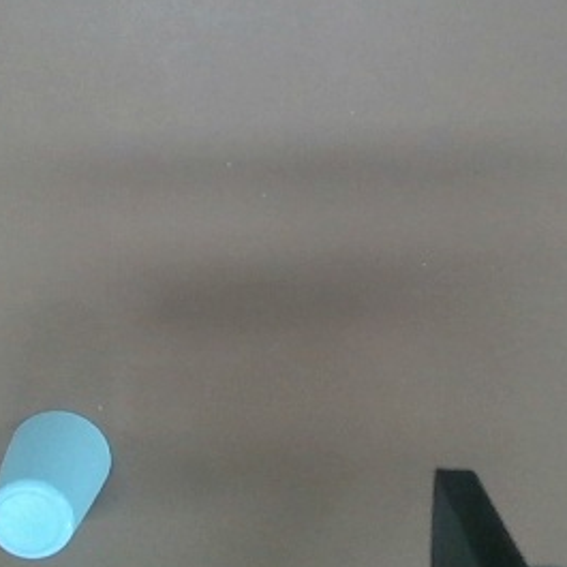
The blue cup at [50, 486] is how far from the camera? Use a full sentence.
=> The distance between the lens and the blue cup at [50, 486] is 53.0 cm.
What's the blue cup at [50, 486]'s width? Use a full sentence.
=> The real-world width of the blue cup at [50, 486] is close to 6.6 cm.
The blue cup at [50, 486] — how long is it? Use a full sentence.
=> At full length, the blue cup at [50, 486] measures close to 10.4 cm.
